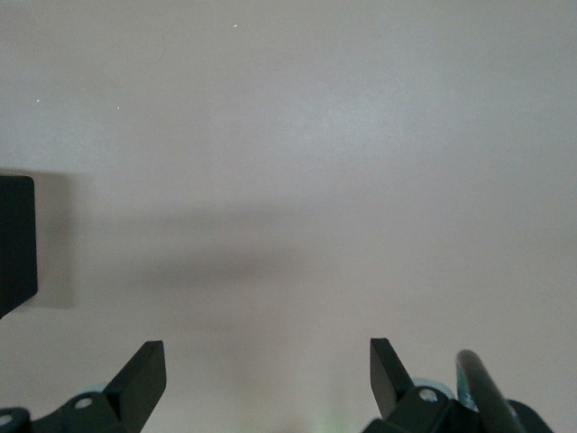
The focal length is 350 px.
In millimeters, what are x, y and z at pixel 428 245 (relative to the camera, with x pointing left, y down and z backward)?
(-244, 49, -617)

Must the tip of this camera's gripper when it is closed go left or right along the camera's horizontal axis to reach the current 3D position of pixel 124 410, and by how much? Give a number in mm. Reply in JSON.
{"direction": "left", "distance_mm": 45}

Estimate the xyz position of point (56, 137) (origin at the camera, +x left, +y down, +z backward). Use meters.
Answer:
(0.406, -0.139, -0.598)

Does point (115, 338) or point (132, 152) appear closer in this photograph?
point (132, 152)

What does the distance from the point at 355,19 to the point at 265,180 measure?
299 millimetres

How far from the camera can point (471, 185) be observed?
59.8 cm

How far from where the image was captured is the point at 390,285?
630 mm

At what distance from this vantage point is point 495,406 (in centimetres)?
9.7

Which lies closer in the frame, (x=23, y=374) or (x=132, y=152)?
(x=132, y=152)

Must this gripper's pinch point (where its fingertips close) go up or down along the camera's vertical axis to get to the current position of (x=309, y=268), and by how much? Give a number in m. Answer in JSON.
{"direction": "down", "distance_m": 0.031}

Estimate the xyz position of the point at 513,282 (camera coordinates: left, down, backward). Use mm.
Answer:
(-402, 117, -624)

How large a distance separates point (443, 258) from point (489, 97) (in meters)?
0.282

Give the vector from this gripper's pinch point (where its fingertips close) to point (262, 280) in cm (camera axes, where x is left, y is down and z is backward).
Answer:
(4.0, 5.3, -46.9)

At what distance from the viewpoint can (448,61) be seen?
1.856 feet

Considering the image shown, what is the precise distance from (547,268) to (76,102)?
2.868ft

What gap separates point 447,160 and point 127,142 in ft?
1.802

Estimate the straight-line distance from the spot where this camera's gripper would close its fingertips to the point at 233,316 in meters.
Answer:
0.506

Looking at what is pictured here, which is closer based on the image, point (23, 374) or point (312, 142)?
point (312, 142)

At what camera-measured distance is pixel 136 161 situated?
603mm

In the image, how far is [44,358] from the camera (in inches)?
26.28

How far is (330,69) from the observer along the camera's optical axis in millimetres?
572

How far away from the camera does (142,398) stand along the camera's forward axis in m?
0.129

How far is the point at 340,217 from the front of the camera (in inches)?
24.09

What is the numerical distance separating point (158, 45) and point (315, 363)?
624 millimetres

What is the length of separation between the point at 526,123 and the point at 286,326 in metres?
0.545
